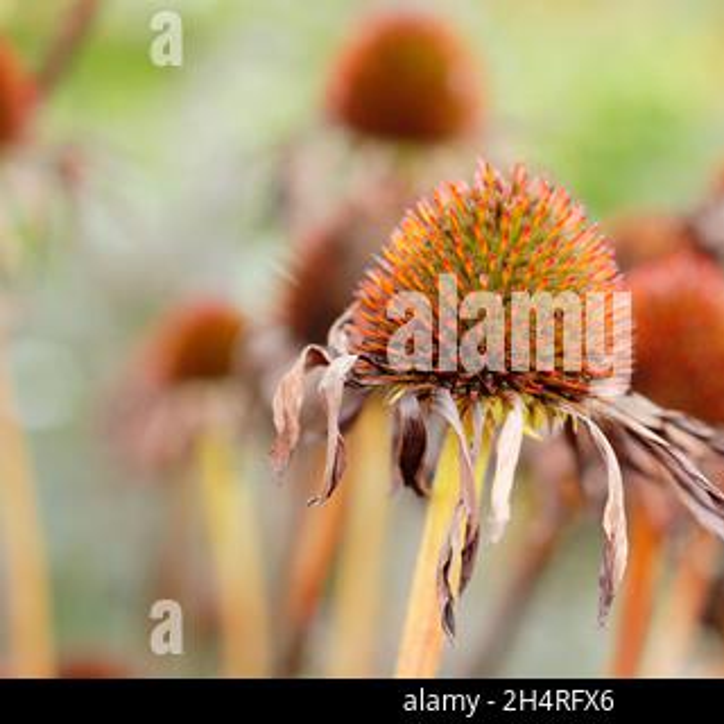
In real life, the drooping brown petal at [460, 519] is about 2.9 cm long.
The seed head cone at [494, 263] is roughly 3.3 cm across.
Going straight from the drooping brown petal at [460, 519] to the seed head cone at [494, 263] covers 3.5 cm.
